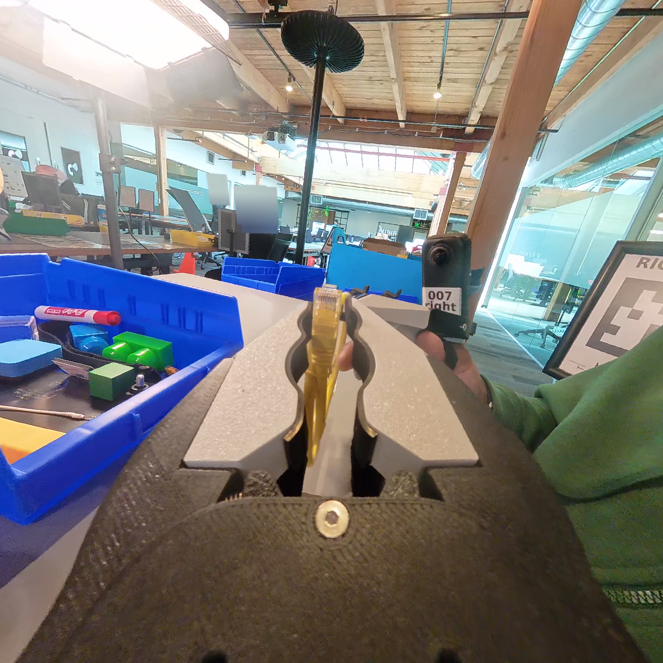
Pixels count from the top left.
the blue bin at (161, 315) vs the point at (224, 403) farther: the blue bin at (161, 315)
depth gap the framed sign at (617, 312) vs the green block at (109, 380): 29.9 centimeters
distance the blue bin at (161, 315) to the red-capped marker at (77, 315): 10.5 centimeters
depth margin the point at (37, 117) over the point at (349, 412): 412.4 centimeters
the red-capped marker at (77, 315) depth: 33.6 centimeters
